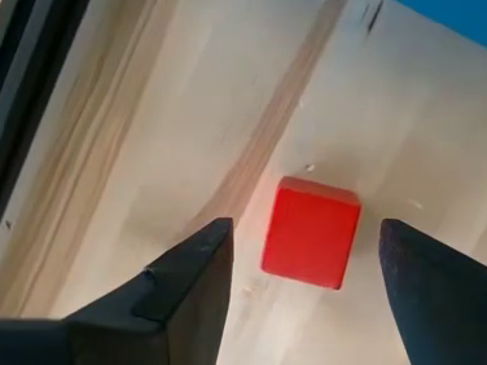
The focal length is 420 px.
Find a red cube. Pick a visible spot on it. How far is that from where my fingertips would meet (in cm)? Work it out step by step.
Where the fingertips would meet: pixel (314, 240), depth ≈ 11.0 cm
Red cube: pixel (315, 215), depth ≈ 13.9 cm
Forward = object depth − fingertip depth = 13.9 − 11.0 = 2.9 cm
Right of the fingertips ≈ 0.3 cm
Down from the fingertips ≈ -0.3 cm
Total distance = √(forward² + right² + down²) = √(2.9² + 0.3² + (-0.3)²) = 2.9 cm
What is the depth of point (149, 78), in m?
0.169
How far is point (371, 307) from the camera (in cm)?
17.0
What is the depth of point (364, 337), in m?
0.171
